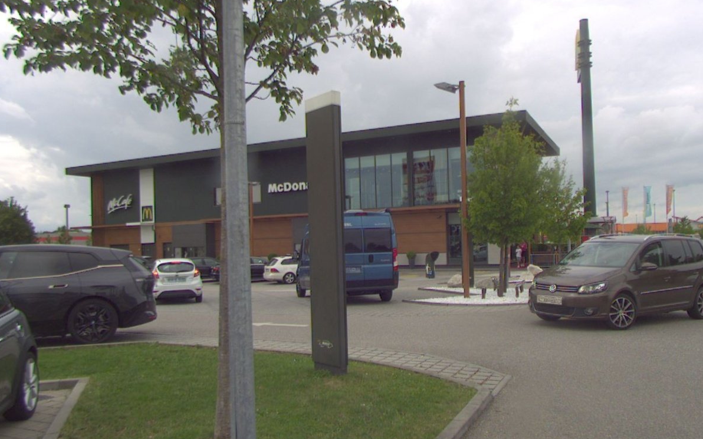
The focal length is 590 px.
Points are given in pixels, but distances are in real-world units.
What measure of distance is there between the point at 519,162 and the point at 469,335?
7.18m

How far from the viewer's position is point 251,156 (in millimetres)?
3128

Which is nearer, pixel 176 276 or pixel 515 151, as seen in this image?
pixel 515 151

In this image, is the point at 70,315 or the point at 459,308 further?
the point at 459,308

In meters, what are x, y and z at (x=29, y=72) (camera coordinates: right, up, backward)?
(-2.09, 0.92, -3.80)

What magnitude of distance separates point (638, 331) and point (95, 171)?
168 ft

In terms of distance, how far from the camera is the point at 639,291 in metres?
10.4

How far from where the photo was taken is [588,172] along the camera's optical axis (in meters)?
49.7

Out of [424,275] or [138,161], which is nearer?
[424,275]

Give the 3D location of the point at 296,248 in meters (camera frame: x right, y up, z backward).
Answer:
(-1.88, -0.99, -20.24)

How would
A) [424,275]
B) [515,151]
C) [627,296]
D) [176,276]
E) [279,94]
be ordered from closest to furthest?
1. [279,94]
2. [627,296]
3. [515,151]
4. [176,276]
5. [424,275]

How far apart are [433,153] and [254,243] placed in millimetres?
37651

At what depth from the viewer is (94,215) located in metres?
53.7

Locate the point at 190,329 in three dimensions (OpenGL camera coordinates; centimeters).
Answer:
(-316, -207, -1140)

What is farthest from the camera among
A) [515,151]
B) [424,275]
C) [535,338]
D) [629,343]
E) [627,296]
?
[424,275]

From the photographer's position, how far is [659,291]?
35.4 ft

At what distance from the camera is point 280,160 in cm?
4475

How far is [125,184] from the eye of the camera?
170ft

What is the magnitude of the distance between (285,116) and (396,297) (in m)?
12.4

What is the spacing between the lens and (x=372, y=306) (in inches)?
592

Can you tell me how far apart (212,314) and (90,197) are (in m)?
45.2

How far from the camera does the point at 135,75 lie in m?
4.12

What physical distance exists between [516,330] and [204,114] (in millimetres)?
7374
